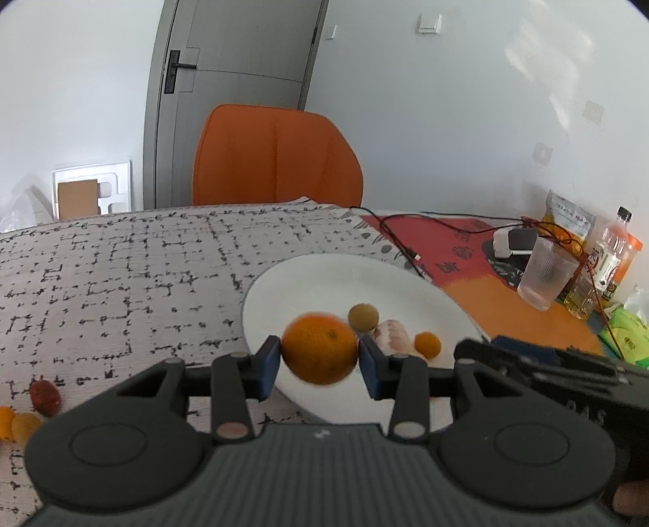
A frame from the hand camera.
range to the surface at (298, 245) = 395 mm.
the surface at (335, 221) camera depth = 476 mm.
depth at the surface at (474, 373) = 86 mm.
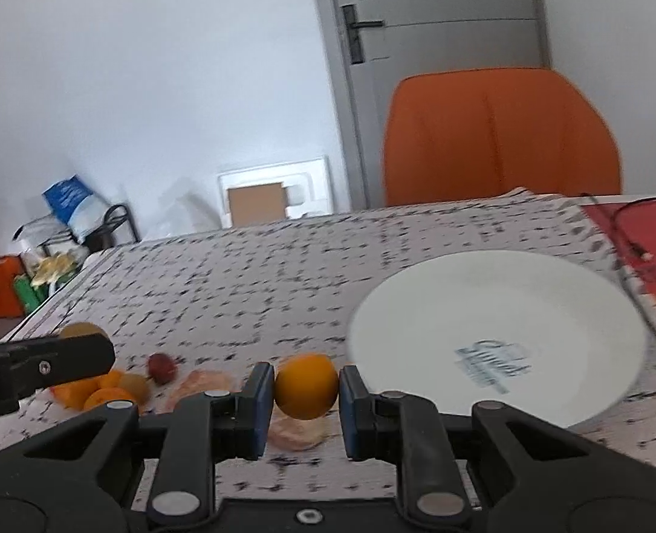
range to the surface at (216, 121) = 1766 mm.
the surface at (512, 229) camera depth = 476 mm.
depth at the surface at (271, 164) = 1832 mm.
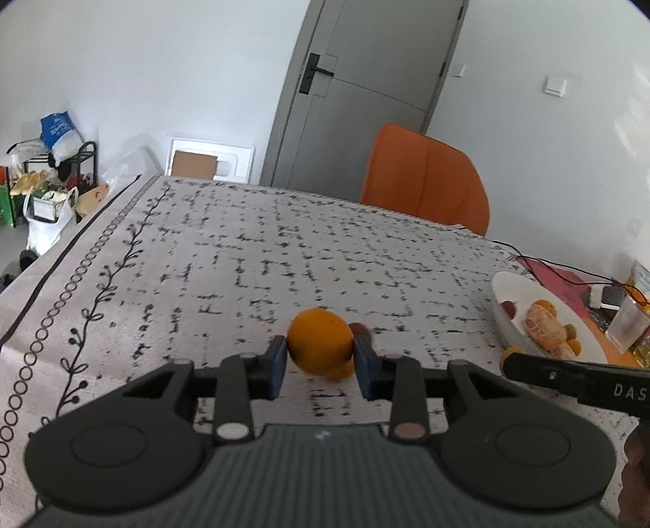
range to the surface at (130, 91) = 1165 mm.
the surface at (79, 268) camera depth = 195 mm.
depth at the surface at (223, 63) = 1223 mm.
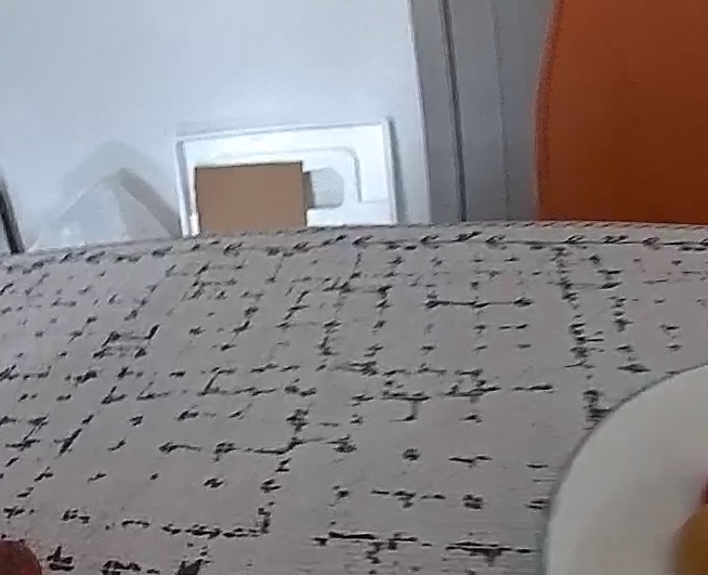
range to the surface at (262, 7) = 1631 mm.
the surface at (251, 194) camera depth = 1739 mm.
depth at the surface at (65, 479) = 276 mm.
